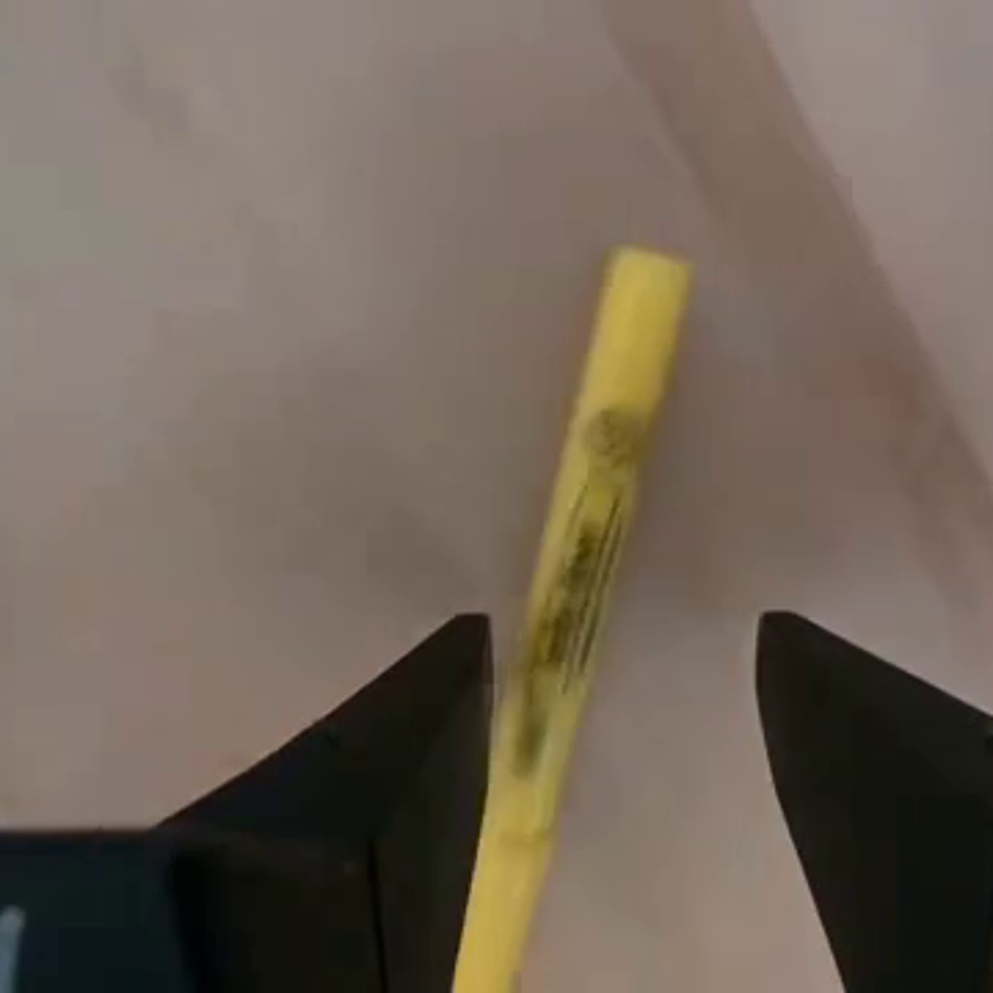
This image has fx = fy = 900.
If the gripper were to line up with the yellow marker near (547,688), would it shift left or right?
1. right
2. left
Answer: 2.
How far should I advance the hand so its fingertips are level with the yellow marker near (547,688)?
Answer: 6 mm
